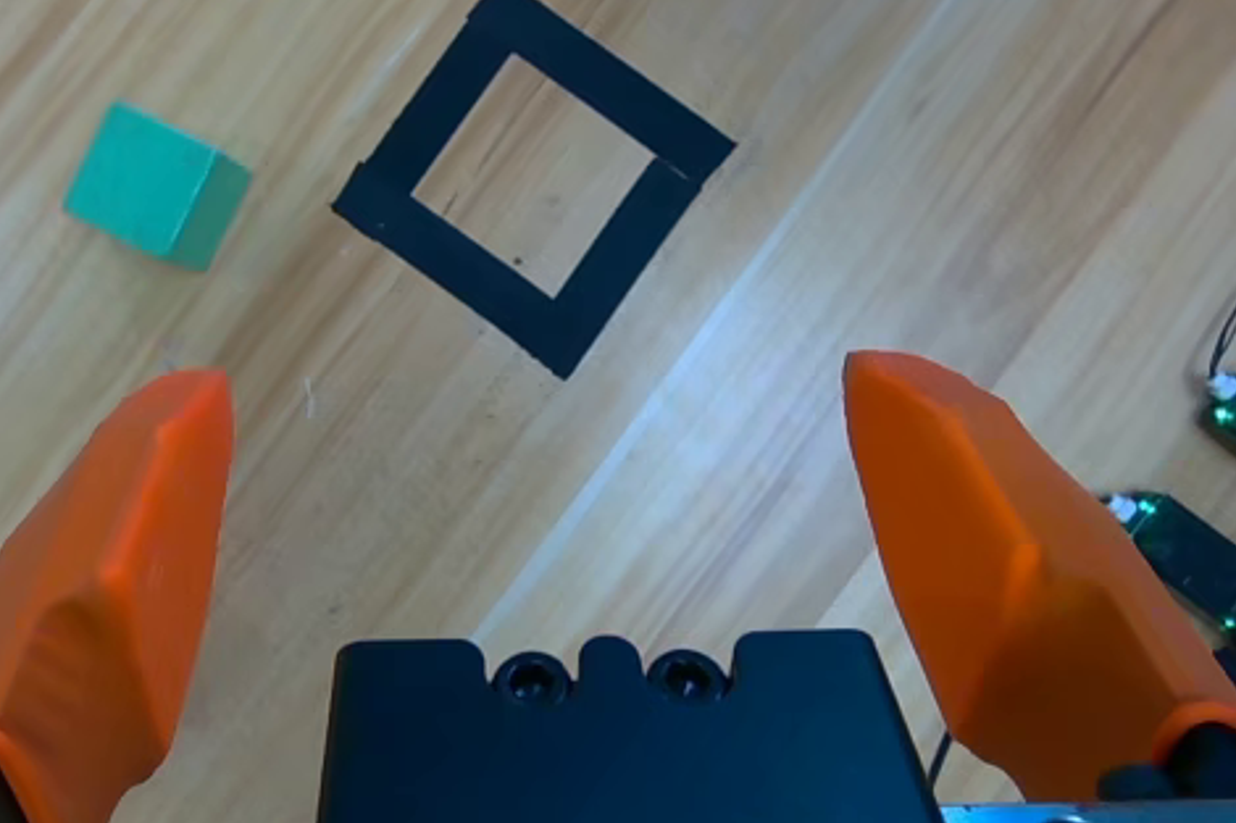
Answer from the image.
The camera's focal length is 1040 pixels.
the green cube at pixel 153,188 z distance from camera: 0.332 metres
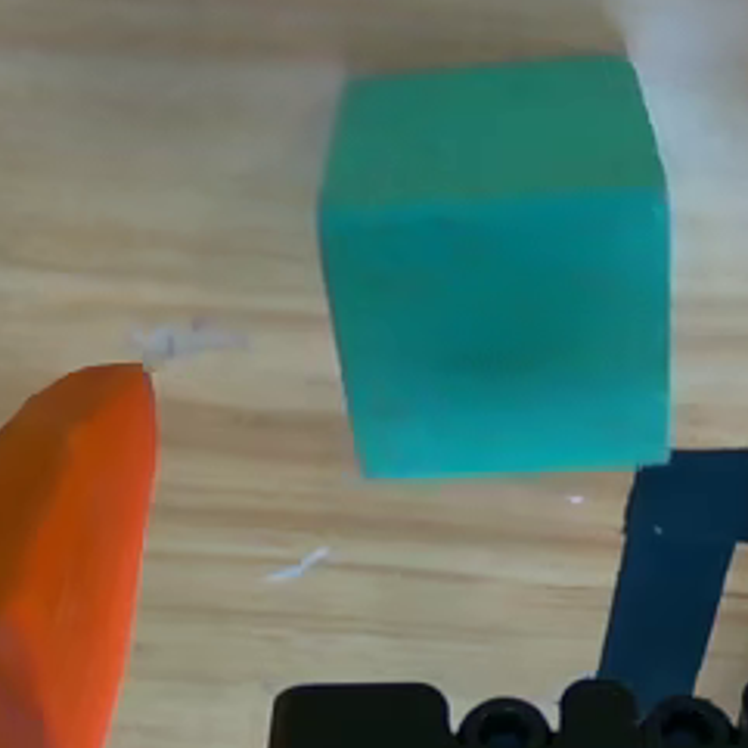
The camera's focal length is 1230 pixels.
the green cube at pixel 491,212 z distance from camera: 0.138 metres
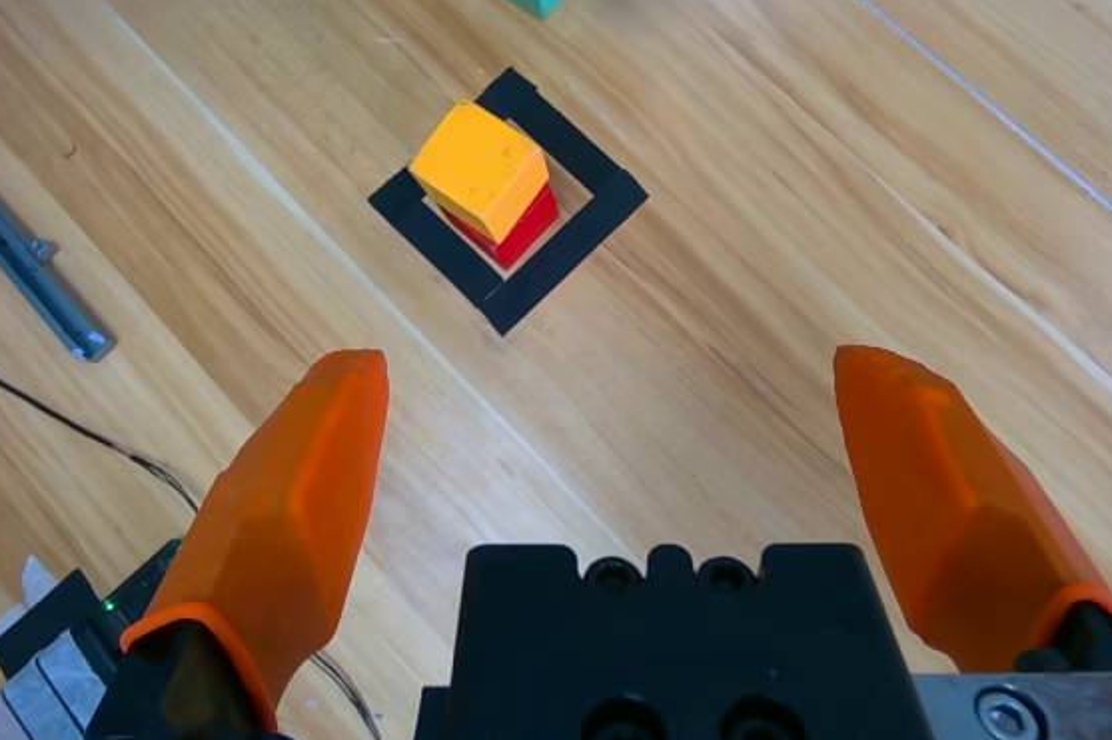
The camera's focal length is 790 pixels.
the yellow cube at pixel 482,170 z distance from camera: 0.318 metres
